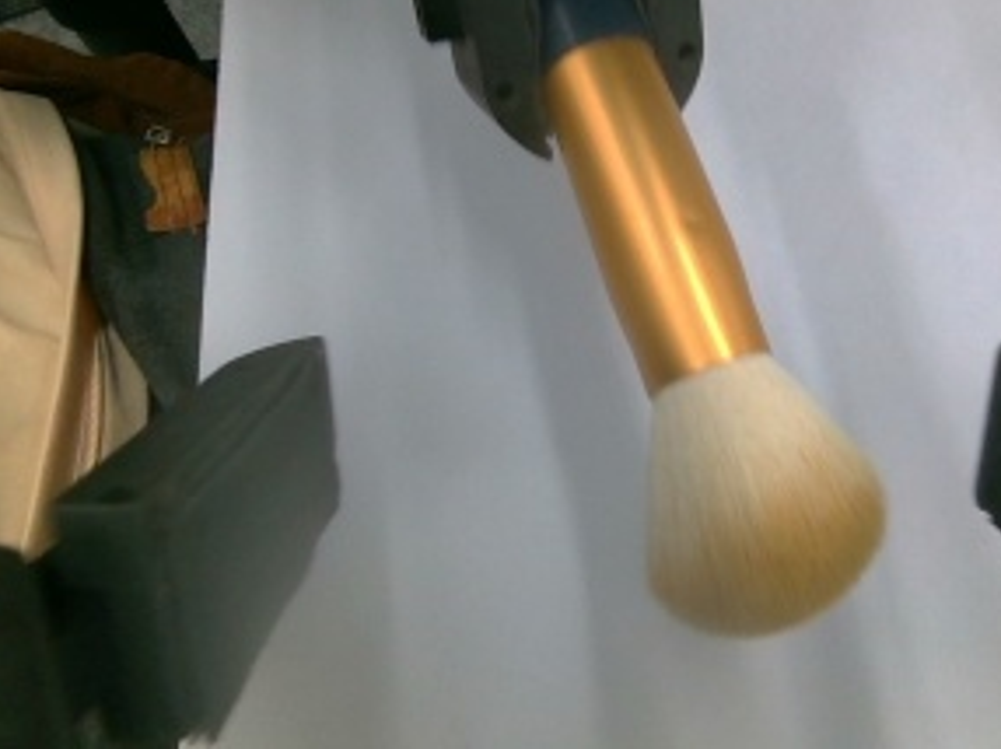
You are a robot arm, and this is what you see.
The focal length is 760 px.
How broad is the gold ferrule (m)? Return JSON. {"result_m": 0.016}
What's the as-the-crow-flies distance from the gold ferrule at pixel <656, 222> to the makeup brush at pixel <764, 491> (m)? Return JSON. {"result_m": 0.035}
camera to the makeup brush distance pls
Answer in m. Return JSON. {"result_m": 0.082}
